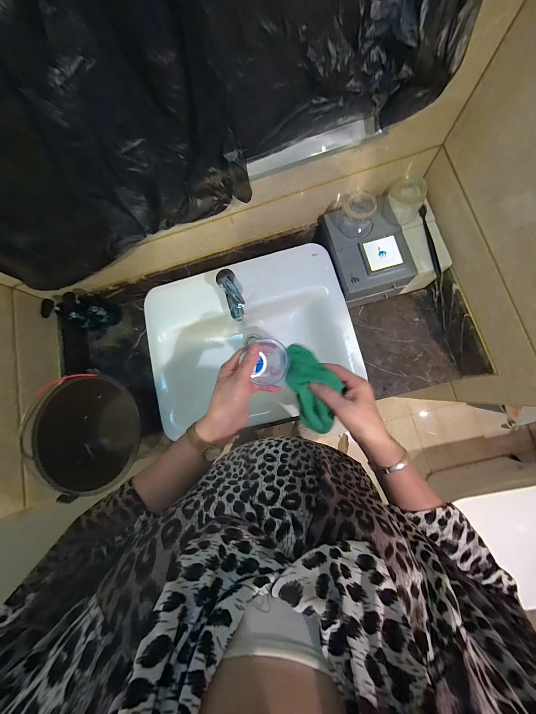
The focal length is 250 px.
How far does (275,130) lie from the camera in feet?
1.369

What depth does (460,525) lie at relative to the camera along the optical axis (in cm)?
31.1

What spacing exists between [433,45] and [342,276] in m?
0.375

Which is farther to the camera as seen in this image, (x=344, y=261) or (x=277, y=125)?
(x=344, y=261)

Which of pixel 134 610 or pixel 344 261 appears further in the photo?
pixel 344 261

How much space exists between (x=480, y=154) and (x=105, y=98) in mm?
638

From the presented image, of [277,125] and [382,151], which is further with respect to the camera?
[382,151]

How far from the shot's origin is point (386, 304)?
727 mm

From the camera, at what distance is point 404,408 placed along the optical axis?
1.289 metres

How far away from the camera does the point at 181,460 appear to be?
331 mm

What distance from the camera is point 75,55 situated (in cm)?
27.5

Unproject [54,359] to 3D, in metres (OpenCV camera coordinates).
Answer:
(-0.599, 0.008, 0.696)

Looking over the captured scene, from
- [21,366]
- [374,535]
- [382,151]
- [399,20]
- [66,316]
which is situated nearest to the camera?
[374,535]

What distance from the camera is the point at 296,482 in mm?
272

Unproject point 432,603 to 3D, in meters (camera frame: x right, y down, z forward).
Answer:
(0.125, 0.188, 0.189)

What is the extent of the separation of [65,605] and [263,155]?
64.4 cm

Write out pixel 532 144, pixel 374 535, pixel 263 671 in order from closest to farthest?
pixel 263 671
pixel 374 535
pixel 532 144

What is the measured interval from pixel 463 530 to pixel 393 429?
1.068 meters

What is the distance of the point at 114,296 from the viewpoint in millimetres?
774

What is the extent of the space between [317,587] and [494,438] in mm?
1480

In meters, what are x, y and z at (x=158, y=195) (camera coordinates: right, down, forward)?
(-0.188, -0.279, 0.427)

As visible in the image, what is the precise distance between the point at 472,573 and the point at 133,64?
2.343 feet

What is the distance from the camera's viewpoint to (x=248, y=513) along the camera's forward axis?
8.74 inches
